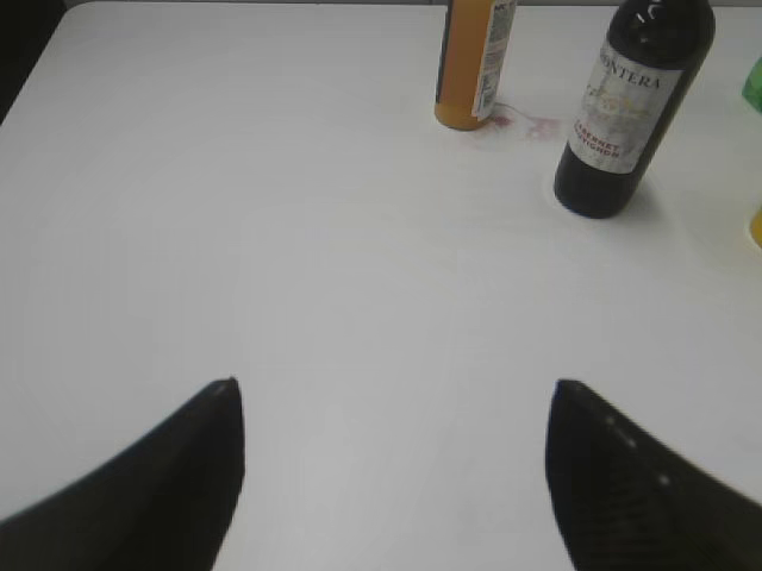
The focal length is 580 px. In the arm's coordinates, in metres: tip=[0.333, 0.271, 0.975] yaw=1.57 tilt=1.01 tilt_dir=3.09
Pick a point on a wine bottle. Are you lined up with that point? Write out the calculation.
Wine bottle: pixel (634, 107)
Where the gripper would land, going straight down: below the image
Gap right in the image ≈ 0.165 m
Gap up in the image ≈ 0.264 m
Image right, in the arm's axes = (cos(yaw), sin(yaw)) = (cos(1.57), sin(1.57)) = (0.001, 1.000)
Image up, in the arm's axes = (-sin(yaw), cos(yaw)) = (-1.000, 0.001)
Move = gap right × image right + gap up × image up = 0.165 × (0.001, 1.000) + 0.264 × (-1.000, 0.001) = (-0.264, 0.165) m
Target = tip + move = (0.333, 0.271) + (-0.264, 0.165) = (0.069, 0.436) m
Distance to move = √((-0.264)² + 0.165²) = 0.311 m
Lined up (within 0.02 m)? 0.311 ≥ 0.02, so no
